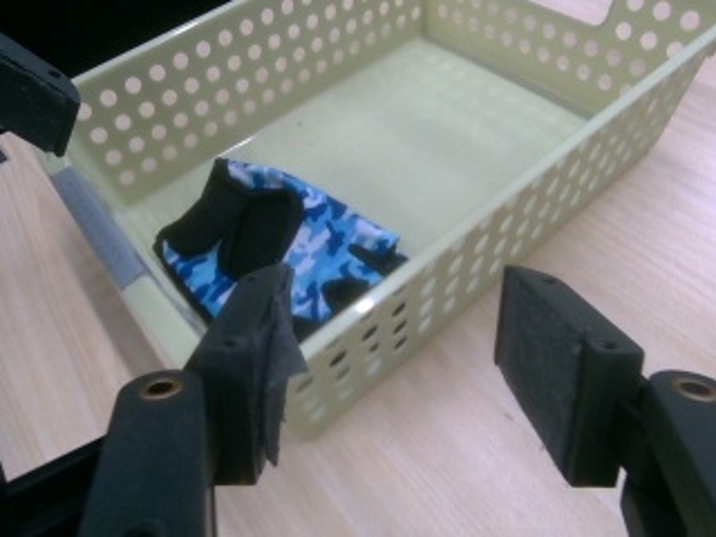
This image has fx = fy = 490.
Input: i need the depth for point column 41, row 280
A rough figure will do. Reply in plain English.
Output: 28 cm or so.
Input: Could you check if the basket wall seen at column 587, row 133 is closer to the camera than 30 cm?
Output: Yep
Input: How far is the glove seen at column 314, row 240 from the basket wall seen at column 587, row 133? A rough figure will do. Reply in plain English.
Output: It's about 13 cm.
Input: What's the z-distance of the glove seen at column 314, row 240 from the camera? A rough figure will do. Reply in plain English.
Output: That's 24 cm.
